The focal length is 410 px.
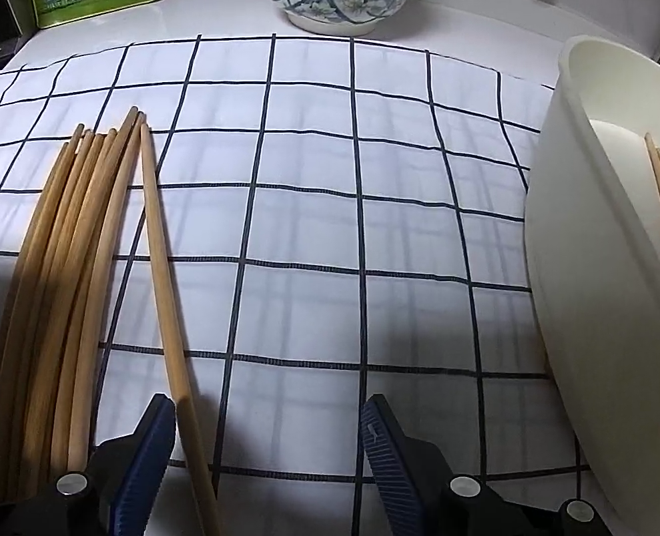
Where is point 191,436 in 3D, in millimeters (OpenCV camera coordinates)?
(-44, 54, 120)

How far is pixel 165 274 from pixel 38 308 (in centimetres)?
5.7

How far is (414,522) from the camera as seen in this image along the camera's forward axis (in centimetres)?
7.0

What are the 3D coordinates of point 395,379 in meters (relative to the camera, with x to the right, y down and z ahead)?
(0.024, 0.039, 0.140)

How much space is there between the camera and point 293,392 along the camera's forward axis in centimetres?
13.4

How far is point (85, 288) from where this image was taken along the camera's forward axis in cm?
14.2

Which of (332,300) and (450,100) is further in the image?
(450,100)

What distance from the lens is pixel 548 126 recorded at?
5.77 inches

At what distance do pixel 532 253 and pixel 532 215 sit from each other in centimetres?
1.7

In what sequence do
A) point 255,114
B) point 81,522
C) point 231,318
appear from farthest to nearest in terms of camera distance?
point 255,114 > point 231,318 > point 81,522

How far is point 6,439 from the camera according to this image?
0.341 feet

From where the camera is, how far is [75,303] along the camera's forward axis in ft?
0.454

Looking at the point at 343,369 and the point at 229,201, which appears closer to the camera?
the point at 343,369

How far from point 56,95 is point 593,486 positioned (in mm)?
351

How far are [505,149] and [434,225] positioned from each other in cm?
8.4

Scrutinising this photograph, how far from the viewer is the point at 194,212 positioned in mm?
167

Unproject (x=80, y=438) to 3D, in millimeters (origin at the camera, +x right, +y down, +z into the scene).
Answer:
(-84, 57, 111)

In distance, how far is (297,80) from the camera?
21.5cm

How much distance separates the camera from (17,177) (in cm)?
17.0

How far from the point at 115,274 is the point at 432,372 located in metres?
0.129

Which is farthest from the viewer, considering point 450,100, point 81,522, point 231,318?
point 450,100

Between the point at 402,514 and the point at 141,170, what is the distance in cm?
17.8

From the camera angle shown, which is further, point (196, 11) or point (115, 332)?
point (196, 11)
